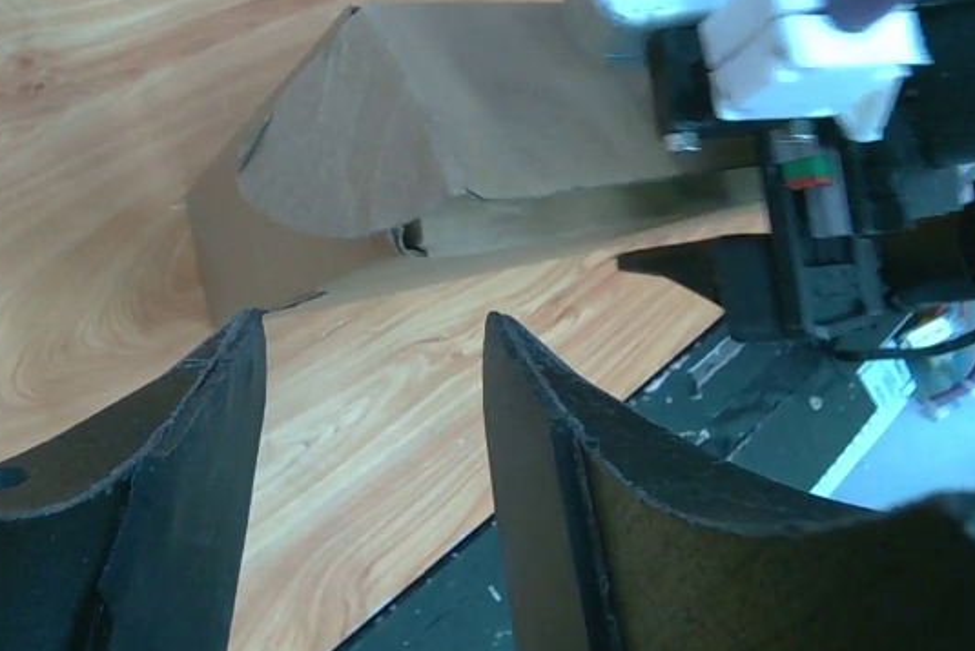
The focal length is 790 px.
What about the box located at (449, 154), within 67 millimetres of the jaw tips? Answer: yes
